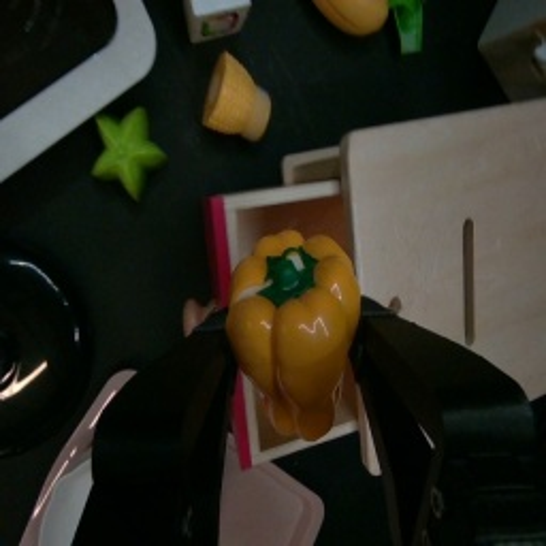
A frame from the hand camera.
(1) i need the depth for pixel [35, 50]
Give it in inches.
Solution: ~7.5in.
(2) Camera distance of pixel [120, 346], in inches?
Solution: ~10.0in.
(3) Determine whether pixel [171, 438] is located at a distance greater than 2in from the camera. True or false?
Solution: True.
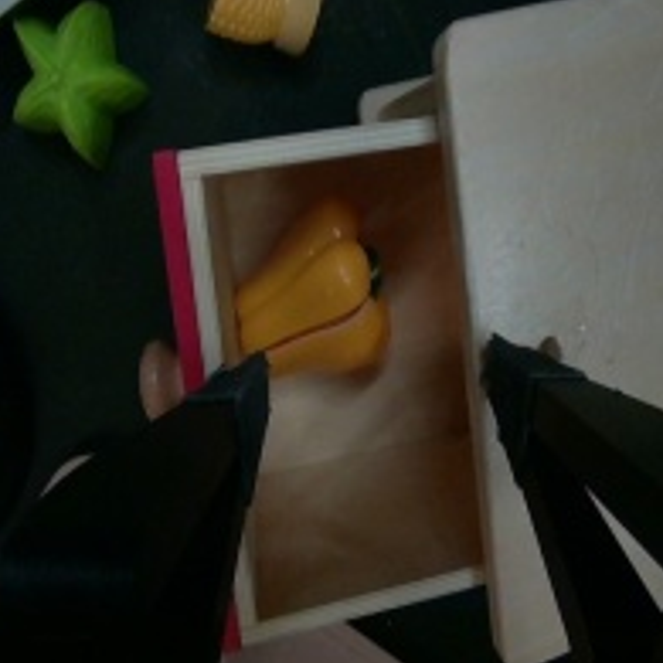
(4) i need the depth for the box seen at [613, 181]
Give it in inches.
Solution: ~6.1in.
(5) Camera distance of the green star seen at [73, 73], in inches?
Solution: ~7.8in.
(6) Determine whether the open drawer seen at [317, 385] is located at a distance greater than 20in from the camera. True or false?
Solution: False.
